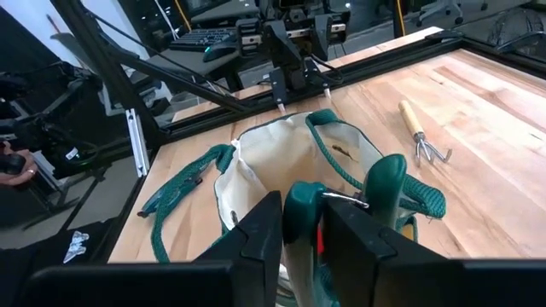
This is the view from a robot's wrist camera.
the wooden tool handle left-right offset from the gripper axis:
19.9 cm right
fingertip approach distance the wooden tool handle:
33.5 cm
